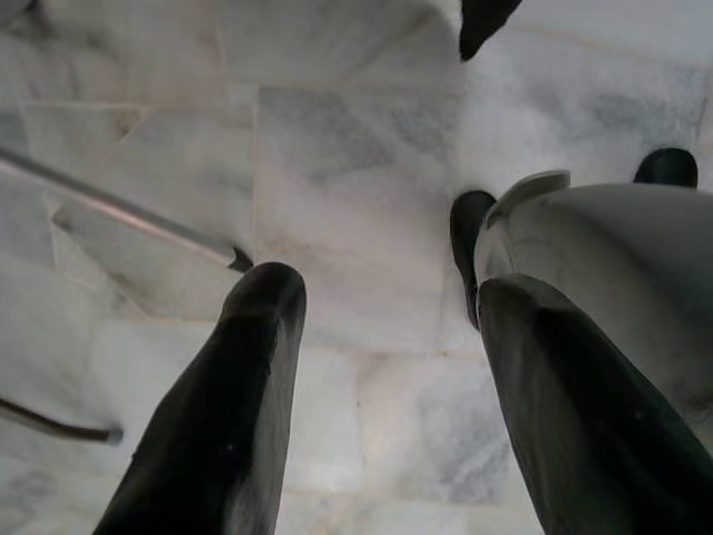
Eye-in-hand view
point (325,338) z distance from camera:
65.2 centimeters
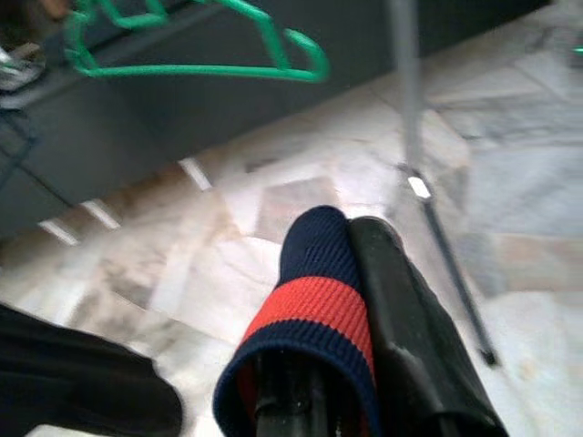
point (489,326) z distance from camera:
75.6 centimeters
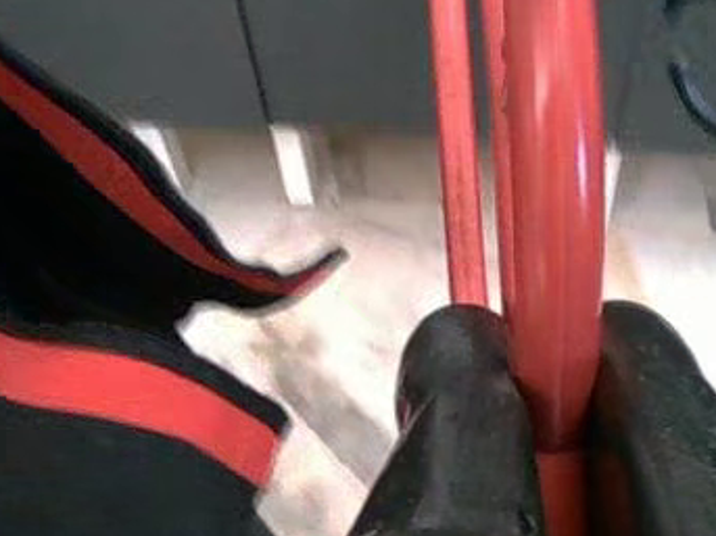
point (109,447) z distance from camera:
16.1 centimeters
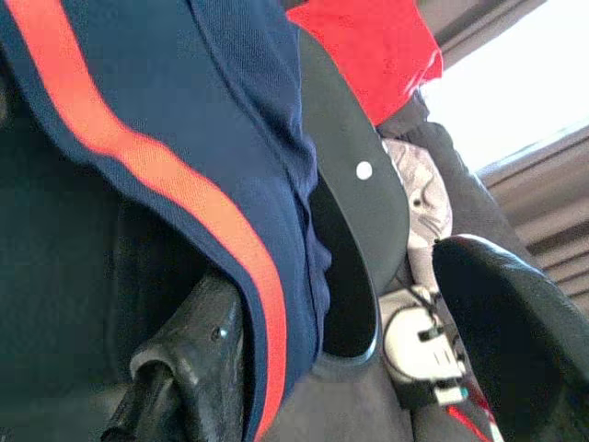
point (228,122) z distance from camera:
12.2 centimeters
